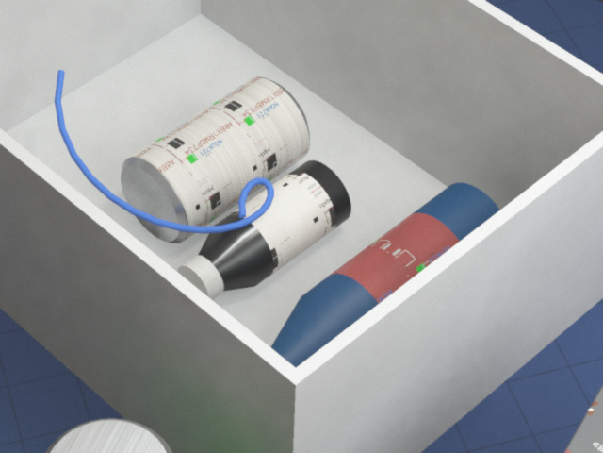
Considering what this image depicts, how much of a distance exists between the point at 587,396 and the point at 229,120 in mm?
297

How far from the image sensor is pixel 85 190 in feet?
3.954

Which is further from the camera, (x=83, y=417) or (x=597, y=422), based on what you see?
(x=83, y=417)

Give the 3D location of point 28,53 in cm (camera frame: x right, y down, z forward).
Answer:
(-19.0, -12.1, 121.3)

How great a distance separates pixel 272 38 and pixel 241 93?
111mm

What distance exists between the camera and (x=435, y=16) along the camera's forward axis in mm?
1127

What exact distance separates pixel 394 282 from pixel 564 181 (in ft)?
0.455

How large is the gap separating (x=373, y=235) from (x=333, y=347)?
28.8cm

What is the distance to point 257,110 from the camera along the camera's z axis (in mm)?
1170

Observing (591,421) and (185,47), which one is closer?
(591,421)

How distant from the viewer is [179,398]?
1001 millimetres

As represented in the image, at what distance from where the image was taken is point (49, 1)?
3.933ft

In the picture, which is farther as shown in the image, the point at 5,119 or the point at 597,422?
the point at 5,119

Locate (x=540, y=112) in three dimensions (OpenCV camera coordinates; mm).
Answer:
(151, -72, 1101)

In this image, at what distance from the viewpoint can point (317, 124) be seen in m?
1.256

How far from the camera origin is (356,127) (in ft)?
4.115

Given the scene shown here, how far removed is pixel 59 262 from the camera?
1.025 m
